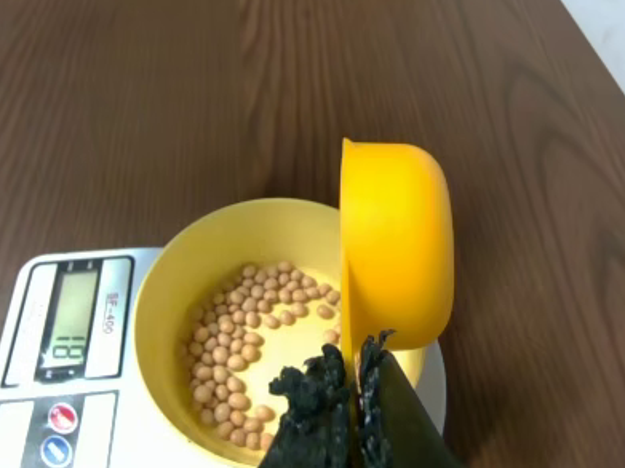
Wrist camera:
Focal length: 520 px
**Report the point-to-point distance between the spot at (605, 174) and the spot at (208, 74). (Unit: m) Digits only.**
0.330

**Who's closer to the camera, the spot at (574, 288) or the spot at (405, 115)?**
spot at (574, 288)

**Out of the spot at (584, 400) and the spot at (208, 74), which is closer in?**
spot at (584, 400)

